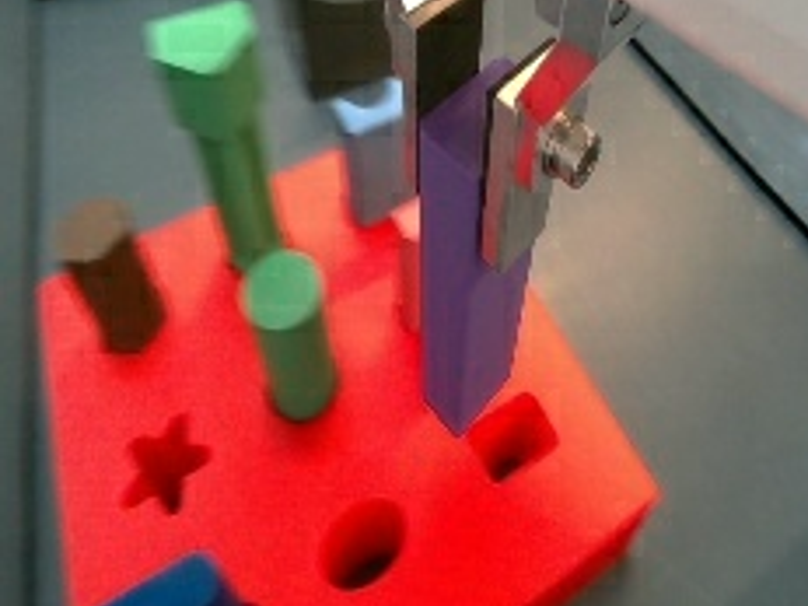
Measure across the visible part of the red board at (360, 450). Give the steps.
Actual size ≈ 24.8 cm
Endpoints: (60, 483), (613, 423)
Apparent size = √((613 − 60)² + (483 − 423)²) = 556 px
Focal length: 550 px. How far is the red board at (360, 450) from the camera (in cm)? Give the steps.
Depth = focal length × actual size / apparent size = 550 × 24.8 / 556 = 24.5 cm
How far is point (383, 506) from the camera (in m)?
0.239
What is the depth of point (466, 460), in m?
0.245
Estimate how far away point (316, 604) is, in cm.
21.5
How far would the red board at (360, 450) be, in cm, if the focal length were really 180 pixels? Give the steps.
Depth = focal length × actual size / apparent size = 180 × 24.8 / 556 = 8.0 cm
